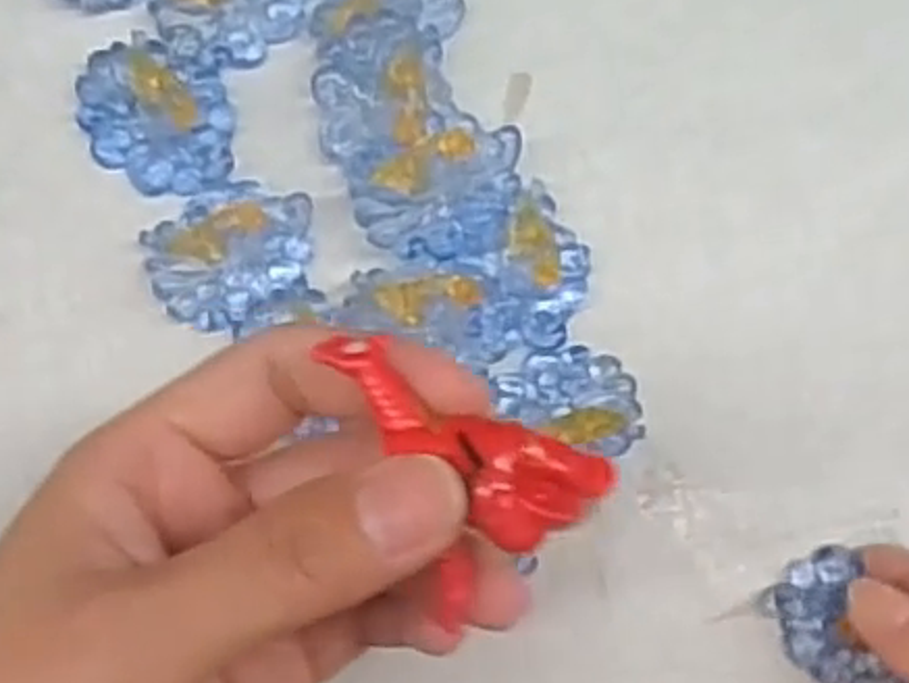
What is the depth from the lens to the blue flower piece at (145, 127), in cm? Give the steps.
Opposite edges: (76, 117), (234, 118)
Physical size across the line of sight ≈ 3.5 cm
Size in pixels = sqrt((234 - 76)^2 + (118 - 117)^2) = 158 px
Focal length ≈ 1180 px
Distance = focal length * physical size / size in pixels = 1180 * 3.5 / 158 = 26.1 cm
